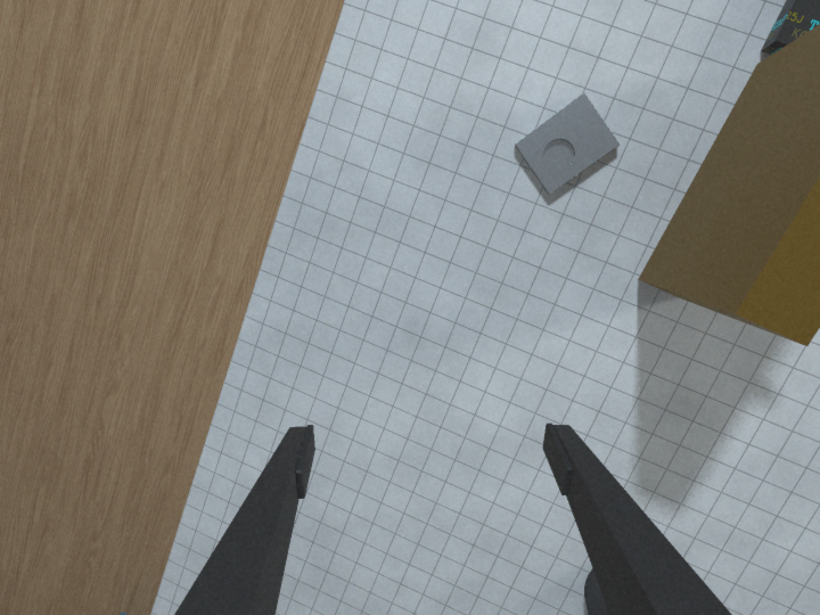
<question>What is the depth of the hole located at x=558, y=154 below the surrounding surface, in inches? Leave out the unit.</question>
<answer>0.2</answer>
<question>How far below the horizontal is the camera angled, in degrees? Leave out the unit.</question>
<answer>77</answer>
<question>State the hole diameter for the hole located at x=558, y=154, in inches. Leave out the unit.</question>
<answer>1.1</answer>
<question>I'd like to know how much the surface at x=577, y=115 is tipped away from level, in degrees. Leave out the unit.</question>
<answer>0</answer>
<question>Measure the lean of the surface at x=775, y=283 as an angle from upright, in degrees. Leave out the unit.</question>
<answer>90</answer>
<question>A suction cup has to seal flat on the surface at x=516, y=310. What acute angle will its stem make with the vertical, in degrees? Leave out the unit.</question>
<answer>0</answer>
